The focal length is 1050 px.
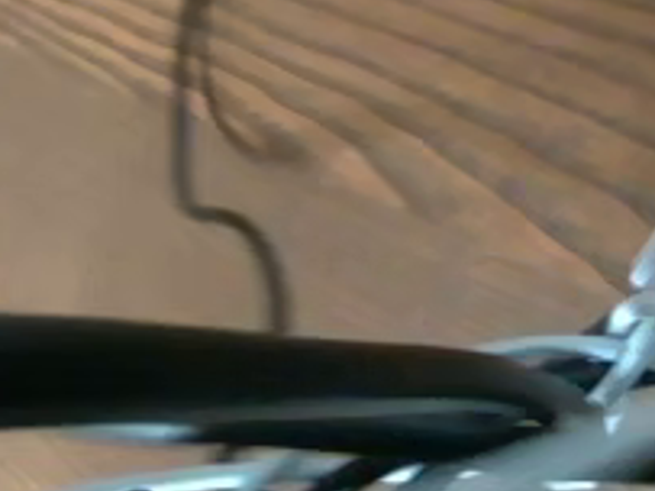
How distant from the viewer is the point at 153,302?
1.275 feet

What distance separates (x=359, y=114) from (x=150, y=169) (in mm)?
105

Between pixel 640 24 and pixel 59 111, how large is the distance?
259 millimetres

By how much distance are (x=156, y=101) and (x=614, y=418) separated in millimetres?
301

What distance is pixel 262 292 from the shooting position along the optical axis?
34.5 cm

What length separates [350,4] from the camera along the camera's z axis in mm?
316

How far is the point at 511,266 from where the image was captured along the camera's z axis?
10.87 inches

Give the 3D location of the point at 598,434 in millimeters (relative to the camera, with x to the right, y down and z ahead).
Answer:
(28, 19, 105)

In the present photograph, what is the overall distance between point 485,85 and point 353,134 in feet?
0.17

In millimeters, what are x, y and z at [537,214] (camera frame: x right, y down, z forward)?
(55, -8, 270)

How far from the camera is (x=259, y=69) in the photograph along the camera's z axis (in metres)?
0.34

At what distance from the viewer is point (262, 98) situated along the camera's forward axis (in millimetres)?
344

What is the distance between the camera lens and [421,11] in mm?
296

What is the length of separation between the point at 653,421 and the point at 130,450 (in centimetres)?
31.6

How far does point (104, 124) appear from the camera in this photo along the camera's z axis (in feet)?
1.34

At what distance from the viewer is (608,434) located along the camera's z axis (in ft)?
0.35

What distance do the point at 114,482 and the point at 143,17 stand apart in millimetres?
173

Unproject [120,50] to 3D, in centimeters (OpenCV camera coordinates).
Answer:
(-7.7, -7.4, 40.0)
